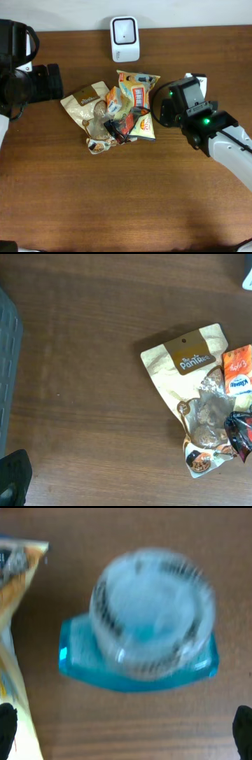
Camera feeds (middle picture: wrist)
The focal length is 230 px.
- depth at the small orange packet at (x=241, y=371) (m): 0.341
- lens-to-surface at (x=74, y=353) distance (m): 0.409
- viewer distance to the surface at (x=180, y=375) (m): 0.356
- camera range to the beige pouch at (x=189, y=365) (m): 0.361
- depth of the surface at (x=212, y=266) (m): 0.415
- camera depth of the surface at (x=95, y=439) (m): 0.393
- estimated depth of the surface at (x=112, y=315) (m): 0.413
